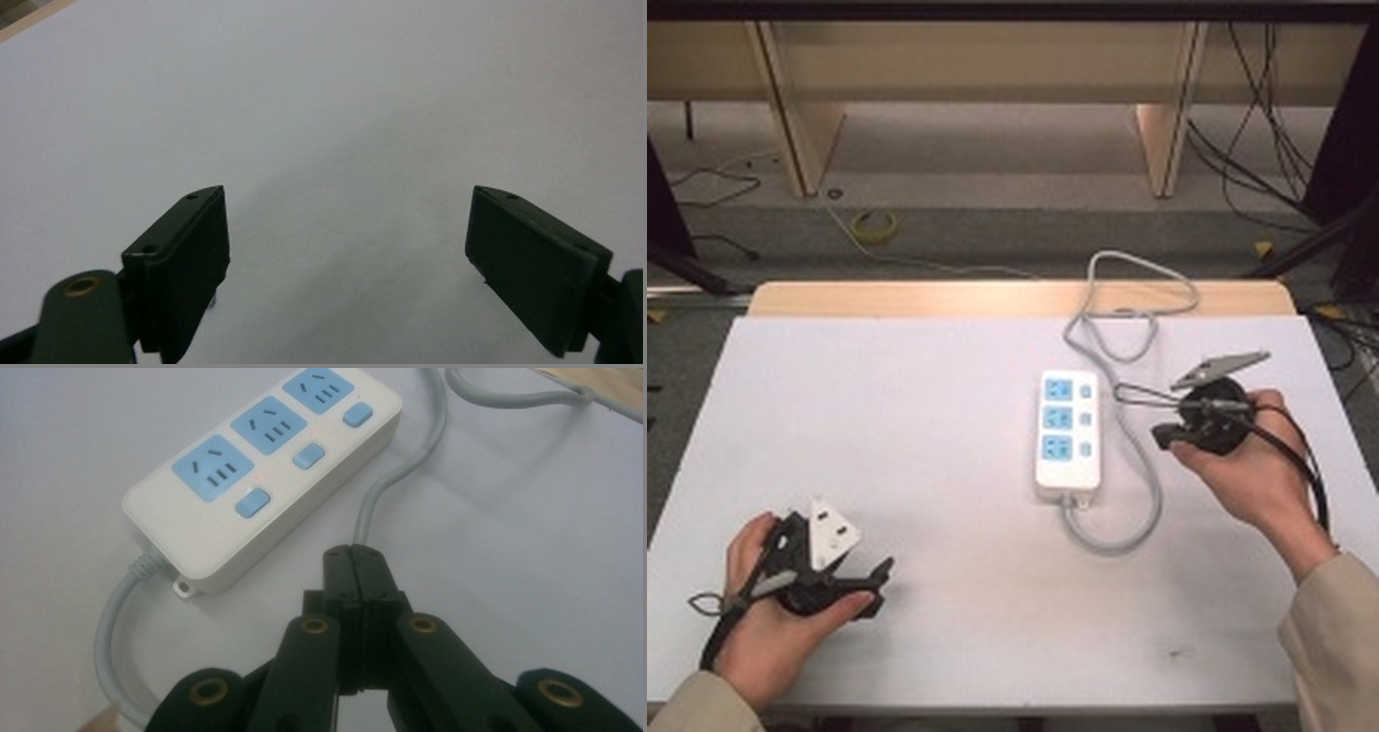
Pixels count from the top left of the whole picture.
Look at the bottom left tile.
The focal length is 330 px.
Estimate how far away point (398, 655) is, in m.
0.072
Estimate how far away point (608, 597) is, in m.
0.190
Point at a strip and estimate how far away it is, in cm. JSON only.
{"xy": [265, 475], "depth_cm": 18.0}
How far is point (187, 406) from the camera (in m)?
0.235
